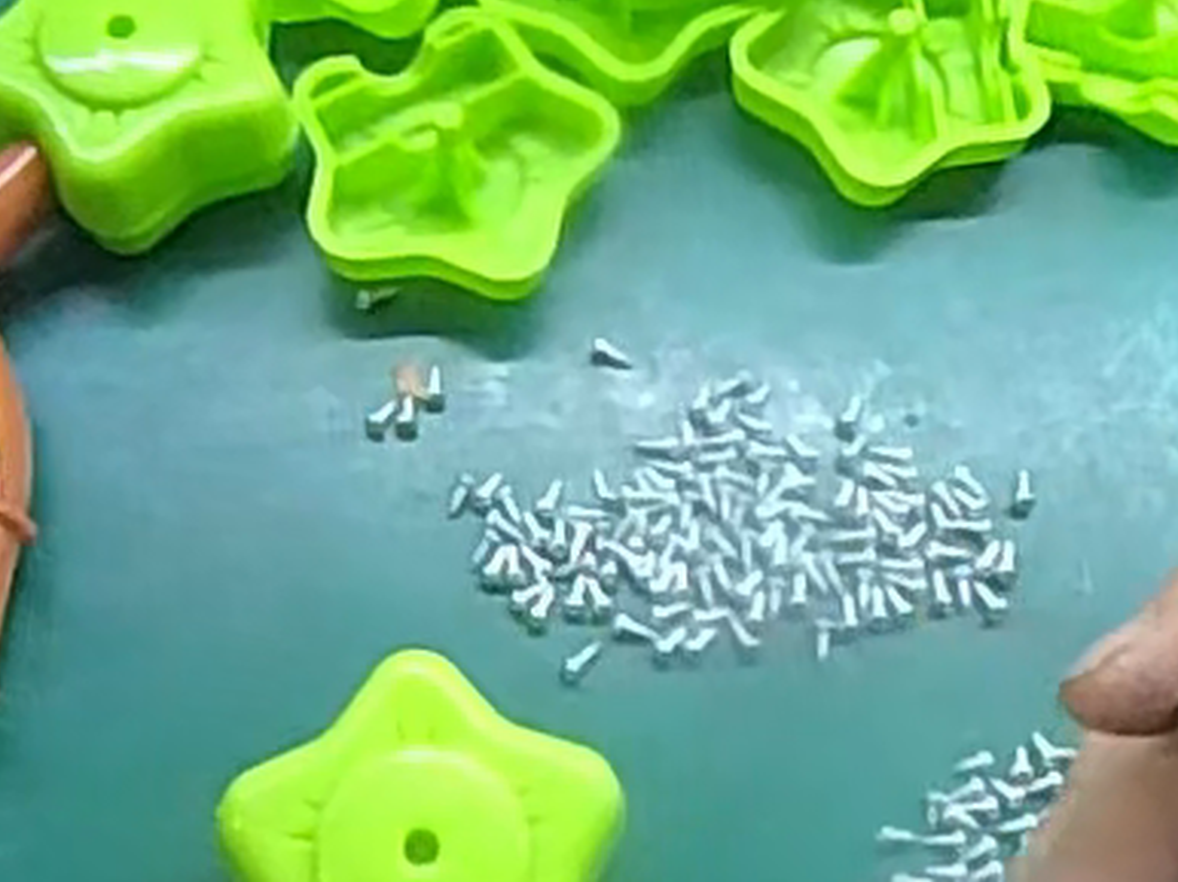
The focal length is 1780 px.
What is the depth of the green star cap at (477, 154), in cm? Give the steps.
Edge pixels: (300, 130), (622, 130)
Real span ≈ 7.0 cm
Apparent span = 622 - 300 = 322 px
Distance from the camera = focal length × real span / apparent span = 1780 × 7.0 / 322 = 38.7 cm
